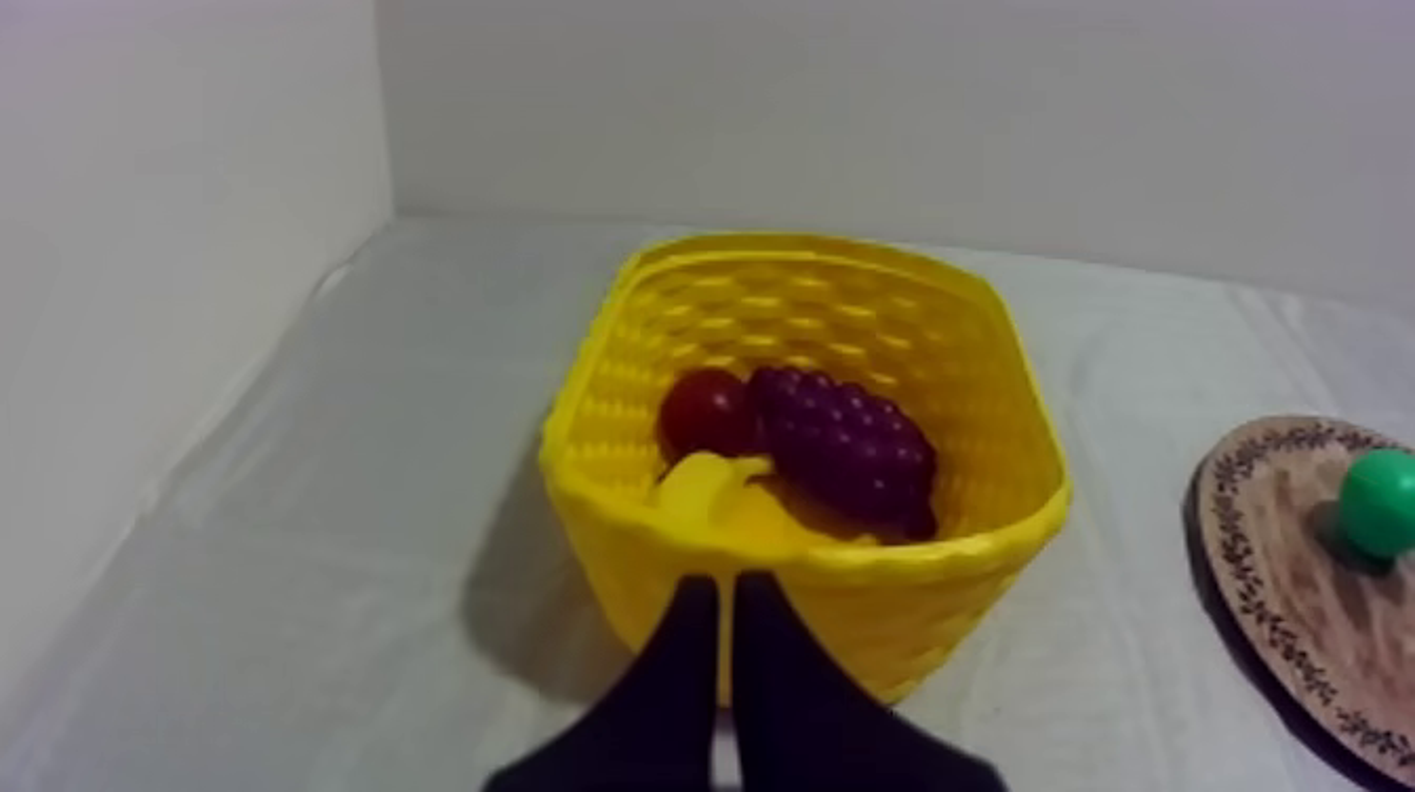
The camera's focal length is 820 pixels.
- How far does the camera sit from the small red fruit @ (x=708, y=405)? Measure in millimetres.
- 404 millimetres.
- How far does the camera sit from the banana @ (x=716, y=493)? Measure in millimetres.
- 382 millimetres.
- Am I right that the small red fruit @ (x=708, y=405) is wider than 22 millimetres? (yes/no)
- Yes.
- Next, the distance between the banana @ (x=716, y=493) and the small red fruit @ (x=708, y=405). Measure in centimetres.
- 4.7 centimetres.
